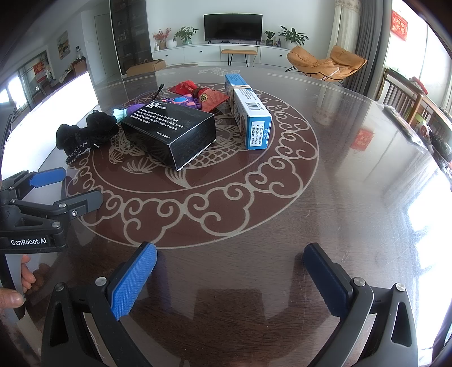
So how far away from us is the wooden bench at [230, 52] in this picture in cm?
The depth is 183.1 cm.
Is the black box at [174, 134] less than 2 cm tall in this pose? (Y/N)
N
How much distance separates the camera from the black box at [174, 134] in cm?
13.6 cm, roughly.
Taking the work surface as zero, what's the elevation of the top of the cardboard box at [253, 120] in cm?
Its top is 4.4 cm up.
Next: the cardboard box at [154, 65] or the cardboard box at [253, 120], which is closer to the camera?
The cardboard box at [253, 120] is the nearer one.
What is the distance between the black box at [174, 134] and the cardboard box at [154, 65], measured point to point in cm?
The distance is about 288.6 cm.
